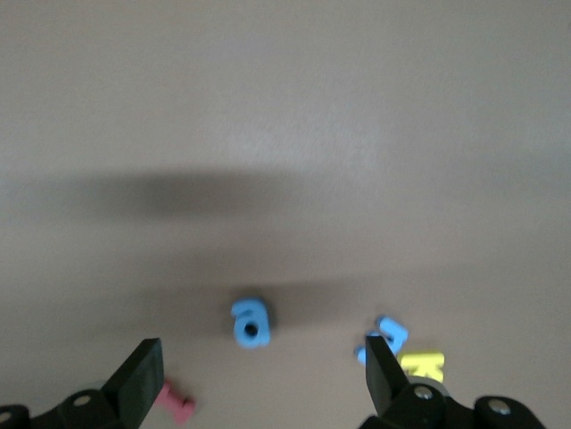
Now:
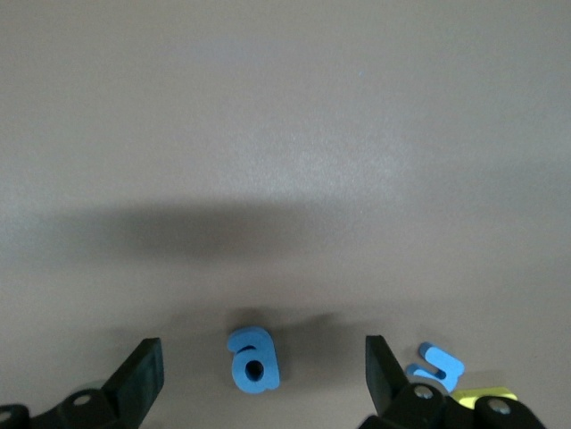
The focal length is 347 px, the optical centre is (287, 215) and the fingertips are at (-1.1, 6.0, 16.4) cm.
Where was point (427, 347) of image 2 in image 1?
[383, 315]
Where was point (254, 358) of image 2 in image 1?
[251, 322]
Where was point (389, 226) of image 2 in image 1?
[364, 202]
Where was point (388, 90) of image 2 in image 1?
[369, 88]
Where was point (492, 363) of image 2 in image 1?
[430, 333]
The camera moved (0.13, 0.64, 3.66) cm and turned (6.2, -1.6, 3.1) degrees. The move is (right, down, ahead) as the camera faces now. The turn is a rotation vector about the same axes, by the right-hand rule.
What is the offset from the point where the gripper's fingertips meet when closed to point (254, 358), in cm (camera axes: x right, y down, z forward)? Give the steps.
Match in image 1: (251, 322)
Lens distortion: too large to triangulate
Estimated depth ~ 17.7 cm
Right of the camera = (x - centre x) * depth / focal length = (254 - 287) * 17.7 / 347 = -1.7 cm
Down from the camera = (y - centre y) * depth / focal length = (358 - 215) * 17.7 / 347 = 7.3 cm
Offset = (right, down, depth) - fingertips = (-1.7, 7.3, 17.7) - (-1.1, 6.0, 16.4) = (-0.6, 1.3, 1.3) cm
Would the fingertips close on that exact spot? maybe
